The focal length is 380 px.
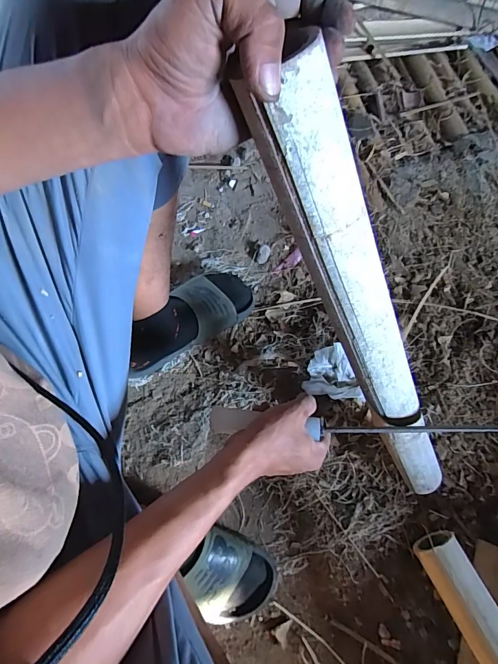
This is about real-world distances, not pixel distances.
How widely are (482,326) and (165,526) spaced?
0.71m

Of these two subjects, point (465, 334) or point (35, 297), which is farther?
point (465, 334)

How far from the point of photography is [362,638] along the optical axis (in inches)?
23.56

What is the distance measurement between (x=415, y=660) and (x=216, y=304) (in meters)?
0.65

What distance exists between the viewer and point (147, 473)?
0.64 metres

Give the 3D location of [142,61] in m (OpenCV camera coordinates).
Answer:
(-0.060, -0.152, 0.215)

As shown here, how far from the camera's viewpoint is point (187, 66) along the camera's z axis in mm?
210

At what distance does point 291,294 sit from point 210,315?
7.55 inches

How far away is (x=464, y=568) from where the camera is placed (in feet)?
1.61

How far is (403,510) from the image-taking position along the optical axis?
2.111ft

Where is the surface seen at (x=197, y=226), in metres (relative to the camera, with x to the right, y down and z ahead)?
(-0.110, -0.227, 0.826)

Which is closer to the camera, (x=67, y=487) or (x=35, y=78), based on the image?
(x=35, y=78)

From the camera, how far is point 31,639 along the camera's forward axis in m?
0.27

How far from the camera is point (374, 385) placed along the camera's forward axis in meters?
0.42

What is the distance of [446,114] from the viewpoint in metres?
0.93

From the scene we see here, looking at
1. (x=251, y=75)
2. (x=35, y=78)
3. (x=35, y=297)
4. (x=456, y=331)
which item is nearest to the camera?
(x=251, y=75)

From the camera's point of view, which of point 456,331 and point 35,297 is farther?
point 456,331

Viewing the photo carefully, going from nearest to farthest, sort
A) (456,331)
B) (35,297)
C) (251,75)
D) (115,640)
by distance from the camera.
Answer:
1. (251,75)
2. (115,640)
3. (35,297)
4. (456,331)

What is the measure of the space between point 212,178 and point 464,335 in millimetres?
634

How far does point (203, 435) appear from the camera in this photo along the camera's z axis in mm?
665

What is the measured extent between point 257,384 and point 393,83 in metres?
0.82

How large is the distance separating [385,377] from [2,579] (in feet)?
1.17

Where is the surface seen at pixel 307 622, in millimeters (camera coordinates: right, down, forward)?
(90, 447, 591)
